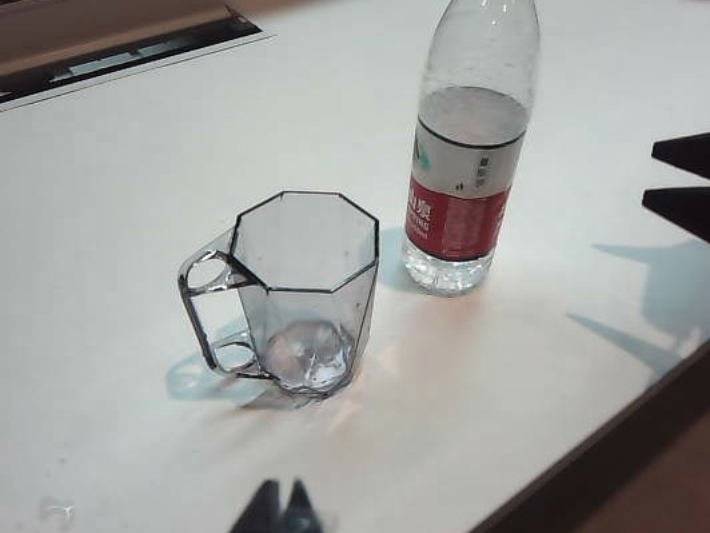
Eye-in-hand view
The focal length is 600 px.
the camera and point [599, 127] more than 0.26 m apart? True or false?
True

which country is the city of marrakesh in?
morocco

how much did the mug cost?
there's no way to tell its price from the photo.

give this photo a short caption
clear mug and bottle on a white table

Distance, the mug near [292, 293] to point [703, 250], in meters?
0.341

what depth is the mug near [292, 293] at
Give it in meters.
0.293

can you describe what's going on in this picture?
a clear, angular mug with a handle stands on a white tabletop, with a partly filled plastic bottle with a red and white label behind it to the right. dark pointed gripper tips poke in from the right side and the bottom edge, and some of them cast shadows on the table.

